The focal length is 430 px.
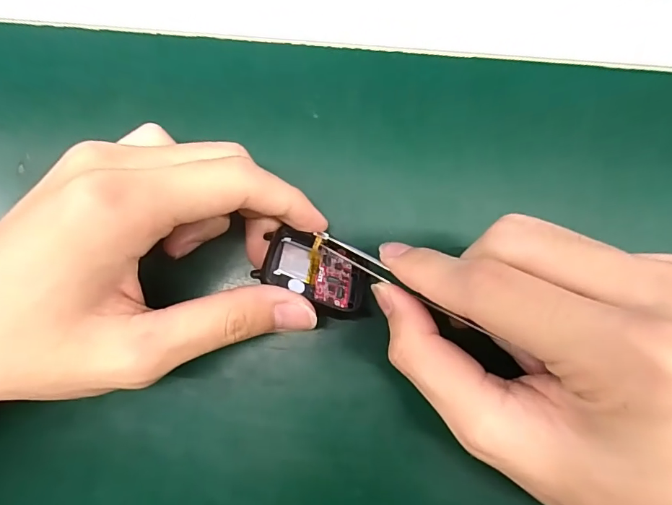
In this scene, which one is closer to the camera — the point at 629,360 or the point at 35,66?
the point at 629,360

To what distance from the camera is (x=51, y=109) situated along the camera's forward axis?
8.53 inches

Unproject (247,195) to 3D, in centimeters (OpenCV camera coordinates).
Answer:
(-3.3, -2.1, 15.9)

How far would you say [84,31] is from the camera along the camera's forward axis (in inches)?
8.48

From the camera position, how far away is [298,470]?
0.19 metres

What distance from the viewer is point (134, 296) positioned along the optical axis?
0.501 feet

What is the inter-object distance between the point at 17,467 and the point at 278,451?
0.393ft

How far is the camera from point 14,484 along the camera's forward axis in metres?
0.19

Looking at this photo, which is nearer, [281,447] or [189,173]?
[189,173]

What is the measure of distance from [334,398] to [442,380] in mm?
58

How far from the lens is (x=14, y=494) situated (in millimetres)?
187

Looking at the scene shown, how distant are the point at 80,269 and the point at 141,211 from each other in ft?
0.09

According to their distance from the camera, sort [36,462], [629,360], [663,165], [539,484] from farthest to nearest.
[663,165] > [36,462] > [539,484] > [629,360]

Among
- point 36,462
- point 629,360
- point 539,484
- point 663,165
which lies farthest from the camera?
point 663,165

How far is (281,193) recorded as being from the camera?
0.17m

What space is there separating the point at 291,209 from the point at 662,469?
0.14m

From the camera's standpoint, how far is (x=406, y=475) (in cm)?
18.7

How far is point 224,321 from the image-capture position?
0.506 feet

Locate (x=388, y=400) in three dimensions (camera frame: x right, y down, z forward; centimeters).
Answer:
(2.3, 6.5, 19.1)

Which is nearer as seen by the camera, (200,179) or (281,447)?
(200,179)

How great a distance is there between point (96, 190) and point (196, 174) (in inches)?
1.24

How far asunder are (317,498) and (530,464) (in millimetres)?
92

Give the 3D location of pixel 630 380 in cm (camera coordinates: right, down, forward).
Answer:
(7.3, 3.2, 11.1)
